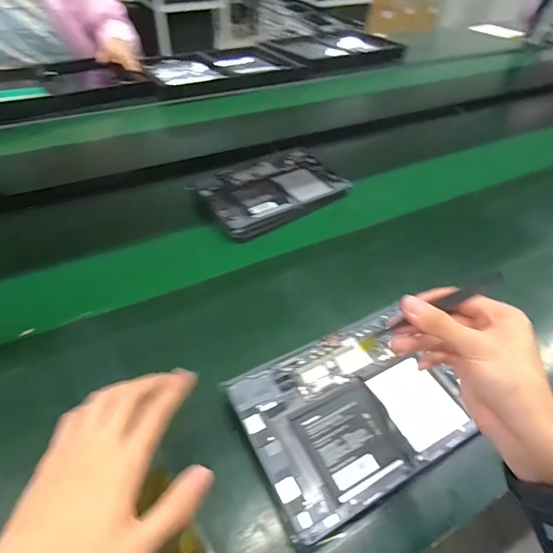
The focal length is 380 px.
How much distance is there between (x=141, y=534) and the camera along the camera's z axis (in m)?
0.23

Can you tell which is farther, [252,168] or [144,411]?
[252,168]

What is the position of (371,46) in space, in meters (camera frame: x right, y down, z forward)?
(0.351, -0.851, 1.395)

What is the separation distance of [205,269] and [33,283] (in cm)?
25.4

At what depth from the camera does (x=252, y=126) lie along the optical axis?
1217 mm

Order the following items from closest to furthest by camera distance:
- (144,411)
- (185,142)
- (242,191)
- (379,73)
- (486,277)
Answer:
(144,411) → (486,277) → (242,191) → (185,142) → (379,73)

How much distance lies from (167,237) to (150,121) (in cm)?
60.5

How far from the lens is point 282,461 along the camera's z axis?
14.29 inches

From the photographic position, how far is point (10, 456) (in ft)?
1.24

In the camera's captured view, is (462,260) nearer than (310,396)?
No

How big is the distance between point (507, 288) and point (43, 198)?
2.749 feet

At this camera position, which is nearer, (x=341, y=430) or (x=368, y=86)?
(x=341, y=430)

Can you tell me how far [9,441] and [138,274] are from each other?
28.6 cm

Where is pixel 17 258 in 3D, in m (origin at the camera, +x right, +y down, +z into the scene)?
(-0.480, -0.033, 0.700)

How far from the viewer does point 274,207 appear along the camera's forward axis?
64.1 centimetres

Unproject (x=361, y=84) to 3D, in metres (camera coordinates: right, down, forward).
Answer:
(0.333, -0.754, 1.484)

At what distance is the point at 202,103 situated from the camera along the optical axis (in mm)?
1124

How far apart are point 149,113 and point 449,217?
33.61 inches

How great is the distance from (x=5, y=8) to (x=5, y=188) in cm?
47.7

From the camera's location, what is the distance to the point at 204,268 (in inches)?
26.03

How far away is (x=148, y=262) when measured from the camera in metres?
0.62

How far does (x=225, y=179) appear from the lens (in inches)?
27.15

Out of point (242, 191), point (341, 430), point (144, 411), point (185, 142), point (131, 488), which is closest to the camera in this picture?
point (131, 488)
